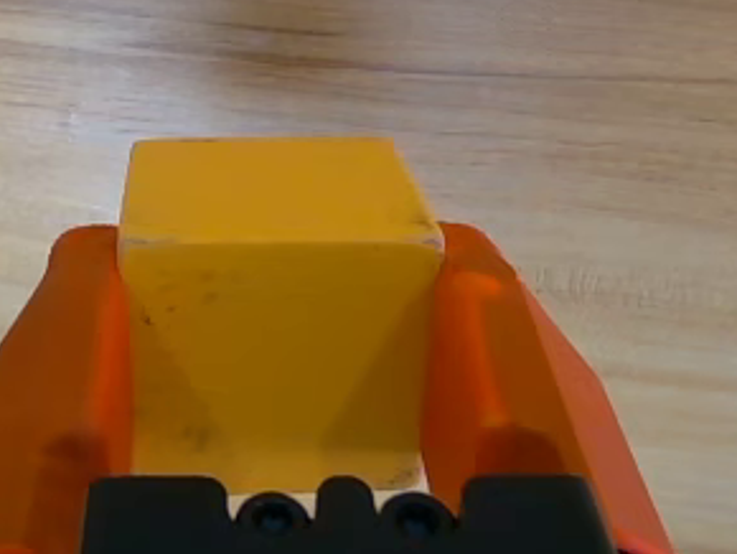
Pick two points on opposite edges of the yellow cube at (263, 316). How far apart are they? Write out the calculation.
Physical size ≈ 3.9 cm
Edge pixels: (133, 316), (428, 316)
Size in the image = 428 - 133 = 295 px
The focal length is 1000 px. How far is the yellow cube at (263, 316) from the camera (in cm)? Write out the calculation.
Depth = focal length * physical size / size in the image = 1000 * 3.9 / 295 = 13.2 cm
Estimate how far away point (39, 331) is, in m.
0.12
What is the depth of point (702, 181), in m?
0.24
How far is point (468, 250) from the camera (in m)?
0.13
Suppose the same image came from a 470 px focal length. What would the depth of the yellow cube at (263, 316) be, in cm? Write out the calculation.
Depth = focal length * physical size / size in the image = 470 * 3.9 / 295 = 6.2 cm
